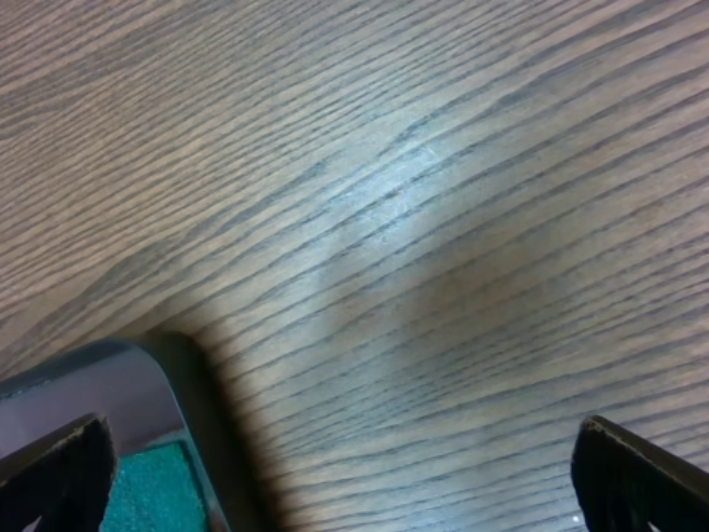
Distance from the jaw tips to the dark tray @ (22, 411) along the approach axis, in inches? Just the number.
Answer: 4.7
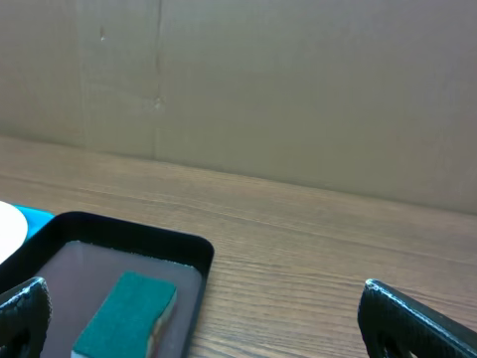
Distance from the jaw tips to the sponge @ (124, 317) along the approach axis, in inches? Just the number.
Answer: 4.9
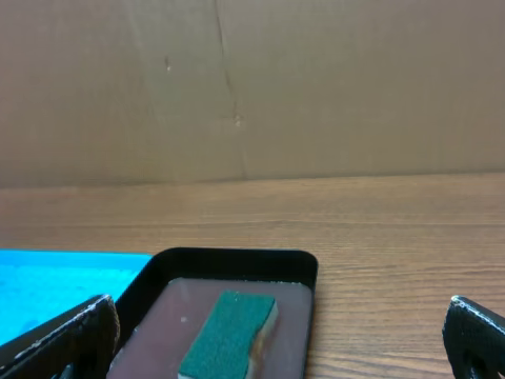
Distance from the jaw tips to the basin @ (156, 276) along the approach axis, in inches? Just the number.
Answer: 9.1
